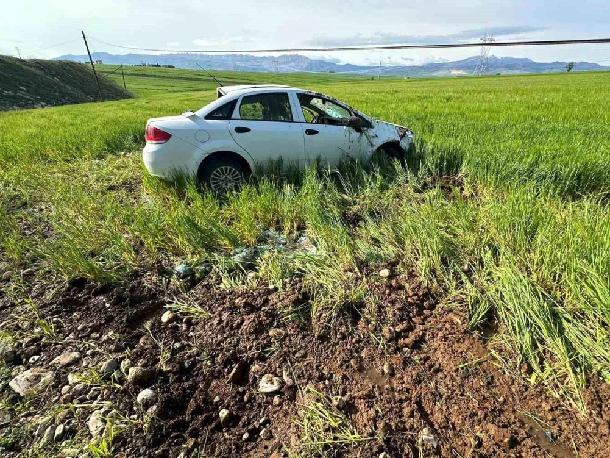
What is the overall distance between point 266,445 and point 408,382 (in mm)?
892

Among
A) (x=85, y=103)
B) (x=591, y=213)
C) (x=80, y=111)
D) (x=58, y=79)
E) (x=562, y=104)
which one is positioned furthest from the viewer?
(x=58, y=79)

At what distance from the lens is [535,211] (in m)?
3.15

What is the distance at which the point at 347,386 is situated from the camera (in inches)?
77.1

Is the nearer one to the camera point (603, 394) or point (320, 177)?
point (603, 394)

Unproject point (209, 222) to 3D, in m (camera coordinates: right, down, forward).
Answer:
(-1.06, -0.08, 3.61)

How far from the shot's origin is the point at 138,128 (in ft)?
33.0

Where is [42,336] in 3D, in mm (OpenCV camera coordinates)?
(-1941, 789, 2463)

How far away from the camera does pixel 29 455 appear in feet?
5.60

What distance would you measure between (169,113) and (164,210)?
42.7ft

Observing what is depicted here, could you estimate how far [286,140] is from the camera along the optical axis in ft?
16.6

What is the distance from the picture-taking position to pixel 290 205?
404 cm

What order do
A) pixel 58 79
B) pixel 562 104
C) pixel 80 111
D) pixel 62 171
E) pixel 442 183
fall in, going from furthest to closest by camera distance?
pixel 58 79, pixel 80 111, pixel 562 104, pixel 62 171, pixel 442 183

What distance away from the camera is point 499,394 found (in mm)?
1850

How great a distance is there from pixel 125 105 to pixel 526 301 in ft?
86.4

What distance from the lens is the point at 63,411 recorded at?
6.17 ft

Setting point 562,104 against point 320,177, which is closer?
point 320,177

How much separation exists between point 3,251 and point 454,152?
643 centimetres

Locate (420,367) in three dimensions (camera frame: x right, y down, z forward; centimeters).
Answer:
(75, 89, 205)

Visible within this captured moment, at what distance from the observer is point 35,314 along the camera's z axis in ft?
8.78

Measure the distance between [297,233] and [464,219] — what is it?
6.04ft

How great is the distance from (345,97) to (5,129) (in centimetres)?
1715

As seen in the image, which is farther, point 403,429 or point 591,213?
point 591,213
